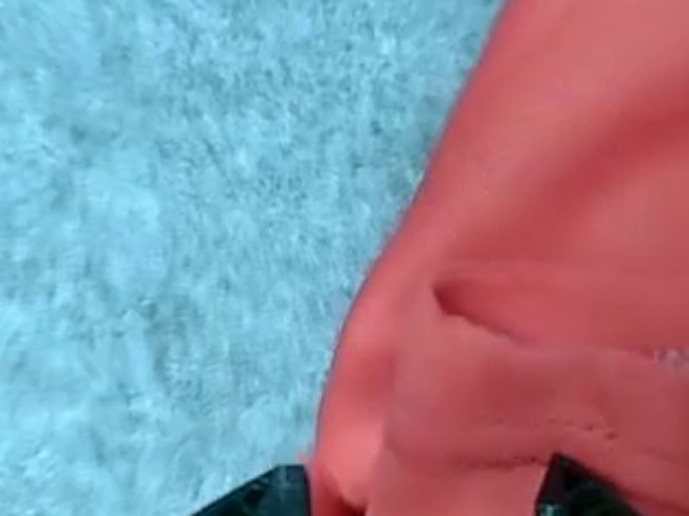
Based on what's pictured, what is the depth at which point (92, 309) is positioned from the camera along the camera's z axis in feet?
0.528

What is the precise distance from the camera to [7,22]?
0.150m

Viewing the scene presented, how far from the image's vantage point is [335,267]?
0.161 meters

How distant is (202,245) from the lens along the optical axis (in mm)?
160

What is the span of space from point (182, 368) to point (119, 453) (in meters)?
0.019

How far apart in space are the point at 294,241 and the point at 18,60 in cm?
4.9

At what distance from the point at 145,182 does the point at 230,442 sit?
46mm

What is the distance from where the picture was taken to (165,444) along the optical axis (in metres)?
0.167

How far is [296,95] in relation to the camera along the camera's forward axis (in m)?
0.154

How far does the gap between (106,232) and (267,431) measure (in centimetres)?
4.2

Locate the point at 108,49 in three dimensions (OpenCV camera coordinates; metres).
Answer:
(-0.035, -0.031, 0.151)

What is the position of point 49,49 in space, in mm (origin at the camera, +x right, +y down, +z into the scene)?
(-44, -31, 151)

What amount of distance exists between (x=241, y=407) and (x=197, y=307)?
0.019 meters

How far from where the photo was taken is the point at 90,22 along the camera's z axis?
0.494 ft

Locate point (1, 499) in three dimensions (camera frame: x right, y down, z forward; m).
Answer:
(-0.059, 0.041, 0.168)

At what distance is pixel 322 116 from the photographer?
155 mm

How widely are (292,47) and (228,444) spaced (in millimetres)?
66

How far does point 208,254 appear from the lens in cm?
16.0
